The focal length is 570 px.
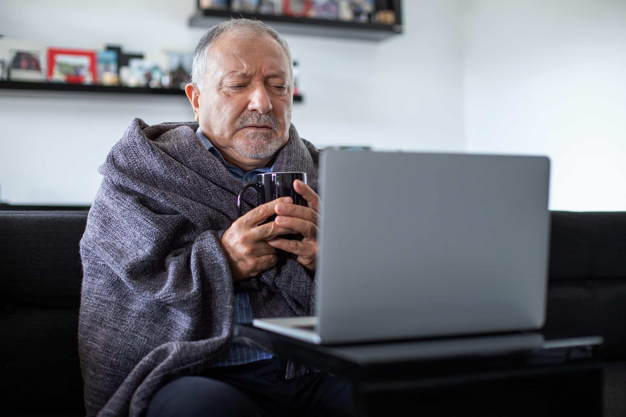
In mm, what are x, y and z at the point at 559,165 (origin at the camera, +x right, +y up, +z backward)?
(1426, 249, -3293)

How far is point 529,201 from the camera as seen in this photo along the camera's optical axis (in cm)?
76

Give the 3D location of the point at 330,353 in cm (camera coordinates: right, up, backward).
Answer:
(2, -16, -64)

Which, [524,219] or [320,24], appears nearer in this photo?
[524,219]

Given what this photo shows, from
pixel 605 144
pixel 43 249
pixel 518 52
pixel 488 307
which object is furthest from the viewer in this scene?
pixel 518 52

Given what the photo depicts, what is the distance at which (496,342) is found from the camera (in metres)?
0.73

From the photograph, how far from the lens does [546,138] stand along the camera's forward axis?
3.37 m

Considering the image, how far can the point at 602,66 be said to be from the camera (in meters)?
3.00

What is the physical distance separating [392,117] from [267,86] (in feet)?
8.34

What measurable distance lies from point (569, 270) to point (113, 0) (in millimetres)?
2814

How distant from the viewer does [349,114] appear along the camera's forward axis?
381cm

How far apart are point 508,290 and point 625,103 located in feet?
8.45

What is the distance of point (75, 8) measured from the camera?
10.3 feet

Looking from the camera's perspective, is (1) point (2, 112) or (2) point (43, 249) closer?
(2) point (43, 249)

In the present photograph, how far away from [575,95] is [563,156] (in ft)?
1.13

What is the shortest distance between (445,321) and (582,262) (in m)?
1.12

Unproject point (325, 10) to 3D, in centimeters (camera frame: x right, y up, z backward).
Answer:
(8, 126, -363)

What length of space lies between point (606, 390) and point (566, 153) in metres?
2.16

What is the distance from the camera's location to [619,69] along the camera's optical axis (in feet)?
9.51

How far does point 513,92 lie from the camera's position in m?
3.65

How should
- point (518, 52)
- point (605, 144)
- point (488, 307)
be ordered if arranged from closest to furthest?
point (488, 307) → point (605, 144) → point (518, 52)

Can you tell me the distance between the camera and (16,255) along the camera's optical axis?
4.39 feet
